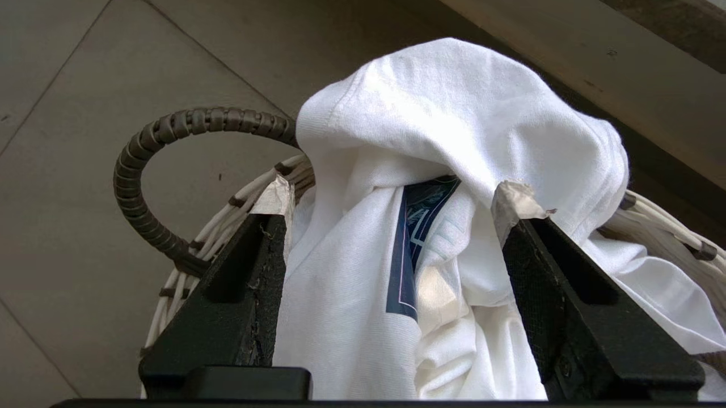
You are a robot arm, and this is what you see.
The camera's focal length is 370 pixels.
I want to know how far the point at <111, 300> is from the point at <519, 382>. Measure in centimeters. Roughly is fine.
72 centimeters
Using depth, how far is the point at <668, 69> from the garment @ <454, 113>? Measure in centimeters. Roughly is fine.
28 centimeters
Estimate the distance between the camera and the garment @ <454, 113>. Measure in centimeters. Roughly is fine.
16 centimeters
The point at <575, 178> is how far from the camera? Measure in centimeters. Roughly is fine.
16 centimeters
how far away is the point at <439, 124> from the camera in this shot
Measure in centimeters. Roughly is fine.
16 centimeters
